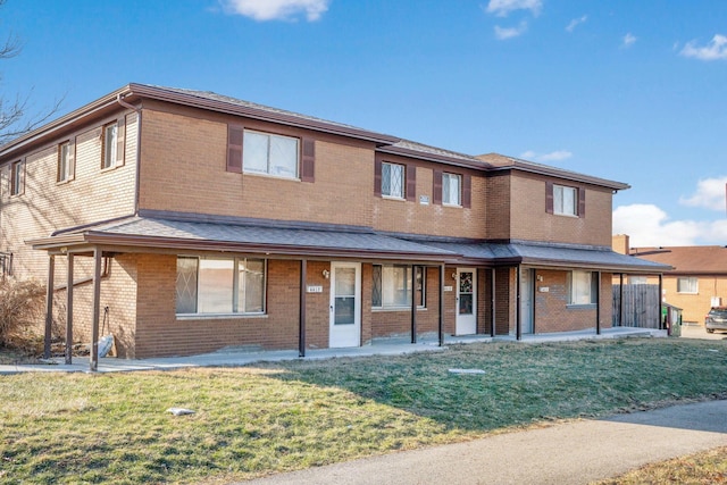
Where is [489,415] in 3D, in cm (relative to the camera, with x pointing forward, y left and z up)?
(1051, -193, -266)

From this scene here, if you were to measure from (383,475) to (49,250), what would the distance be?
33.6 feet

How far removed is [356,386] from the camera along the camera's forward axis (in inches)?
458

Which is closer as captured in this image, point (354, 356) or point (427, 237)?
point (354, 356)

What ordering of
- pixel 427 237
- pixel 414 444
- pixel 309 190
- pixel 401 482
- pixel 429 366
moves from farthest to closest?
pixel 427 237 → pixel 309 190 → pixel 429 366 → pixel 414 444 → pixel 401 482

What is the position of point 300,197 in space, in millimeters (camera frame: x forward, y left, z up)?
(16844, 1555, 1121)

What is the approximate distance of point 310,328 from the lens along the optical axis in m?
16.5

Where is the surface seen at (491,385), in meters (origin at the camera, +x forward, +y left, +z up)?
(12.47, -2.33, -2.61)

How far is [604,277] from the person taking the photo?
86.2ft

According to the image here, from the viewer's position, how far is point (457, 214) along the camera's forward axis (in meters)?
22.5

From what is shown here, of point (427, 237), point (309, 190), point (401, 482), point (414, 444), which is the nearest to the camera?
point (401, 482)

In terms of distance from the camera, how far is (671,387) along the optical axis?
13961mm

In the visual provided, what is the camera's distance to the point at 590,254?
2502 cm

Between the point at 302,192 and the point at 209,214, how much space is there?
2.59m

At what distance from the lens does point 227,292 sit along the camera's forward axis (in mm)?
15242

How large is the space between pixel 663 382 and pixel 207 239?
9.92 meters

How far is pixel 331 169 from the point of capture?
17516 millimetres

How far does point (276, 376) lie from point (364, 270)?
231 inches

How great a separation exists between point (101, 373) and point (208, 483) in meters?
5.78

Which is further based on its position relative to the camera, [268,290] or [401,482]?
[268,290]

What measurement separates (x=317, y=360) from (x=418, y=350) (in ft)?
11.0

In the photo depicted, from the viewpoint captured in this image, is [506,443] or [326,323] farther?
[326,323]

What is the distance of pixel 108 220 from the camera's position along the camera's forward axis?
48.2 ft
